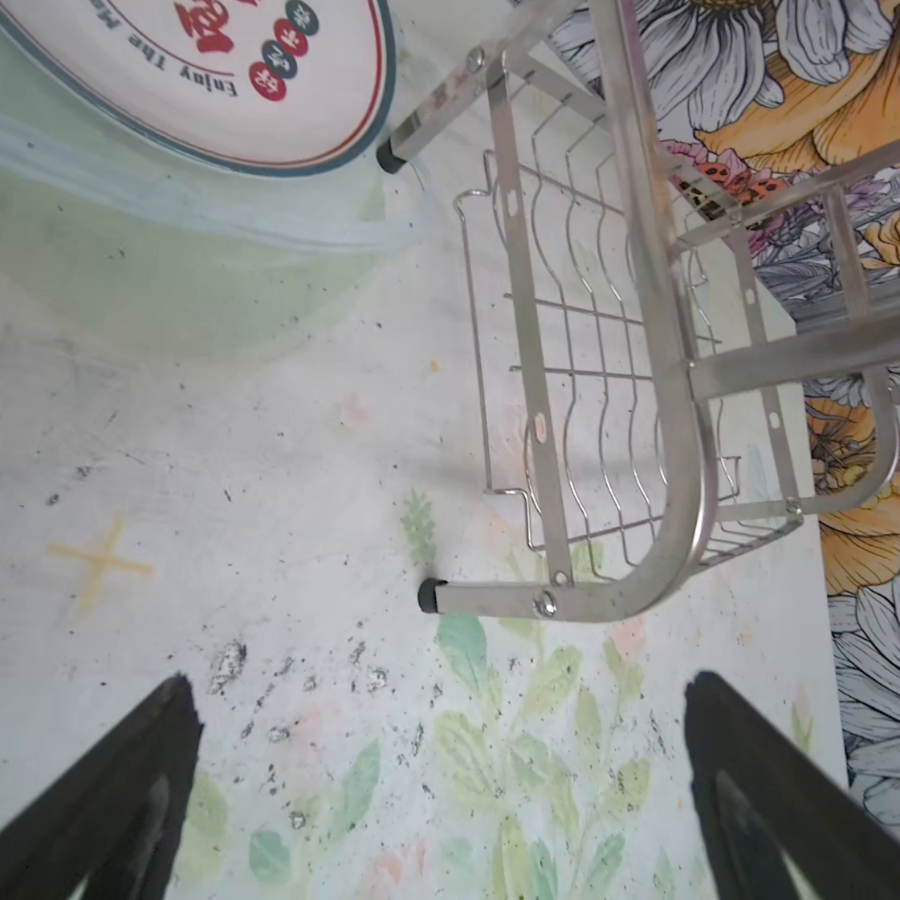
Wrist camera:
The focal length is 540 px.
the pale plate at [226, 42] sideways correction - Left: 10.5 cm
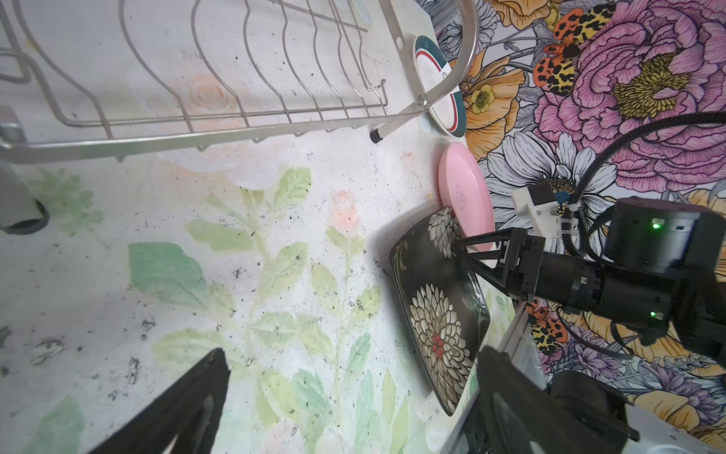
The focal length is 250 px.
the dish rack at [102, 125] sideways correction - Left: 15.0 cm
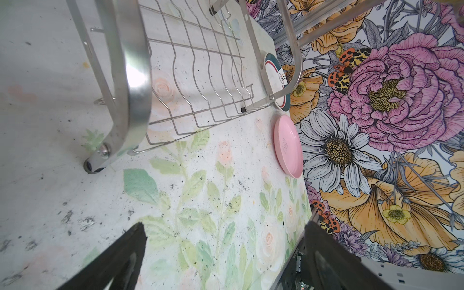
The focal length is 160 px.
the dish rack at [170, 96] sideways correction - Left: 8.7 cm
